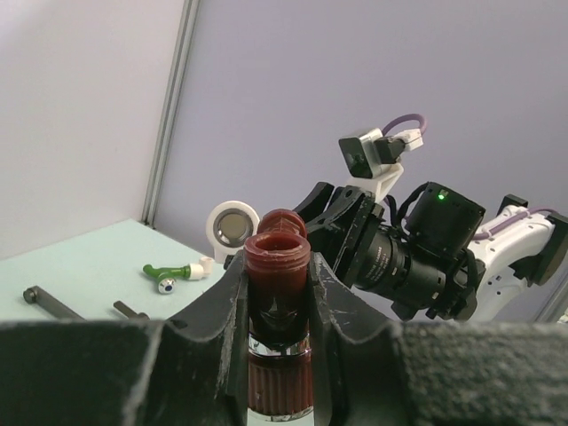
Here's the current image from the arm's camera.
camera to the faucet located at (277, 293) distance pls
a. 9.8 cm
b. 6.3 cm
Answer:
a
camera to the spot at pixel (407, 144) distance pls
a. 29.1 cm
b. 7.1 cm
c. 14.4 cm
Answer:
a
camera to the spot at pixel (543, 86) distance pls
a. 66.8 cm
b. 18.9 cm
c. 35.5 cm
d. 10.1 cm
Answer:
a
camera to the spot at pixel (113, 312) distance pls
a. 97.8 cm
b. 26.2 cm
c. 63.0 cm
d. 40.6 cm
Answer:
c
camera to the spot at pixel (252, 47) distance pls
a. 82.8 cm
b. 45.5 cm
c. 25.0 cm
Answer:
a
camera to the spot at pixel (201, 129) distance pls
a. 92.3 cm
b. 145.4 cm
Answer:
a
